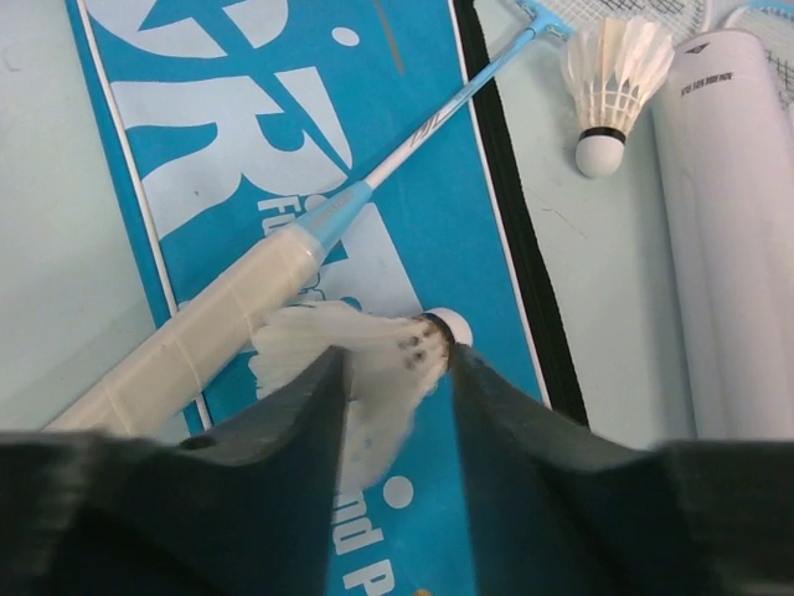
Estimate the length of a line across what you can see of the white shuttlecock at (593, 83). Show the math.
Actual size ≈ 5.4 cm
Edge pixels: (562, 67), (641, 109)
Apparent size = √((641 − 562)² + (109 − 67)²) = 89 px
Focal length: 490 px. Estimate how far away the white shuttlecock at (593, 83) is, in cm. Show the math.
Distance = focal length × actual size ÷ apparent size = 490 × 5.4 ÷ 89 = 29.7 cm
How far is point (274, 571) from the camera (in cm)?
7.3
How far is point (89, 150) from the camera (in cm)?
21.6
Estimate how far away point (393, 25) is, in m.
0.289
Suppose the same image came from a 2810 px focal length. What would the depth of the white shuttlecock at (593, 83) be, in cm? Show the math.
Distance = focal length × actual size ÷ apparent size = 2810 × 5.4 ÷ 89 = 170.5 cm
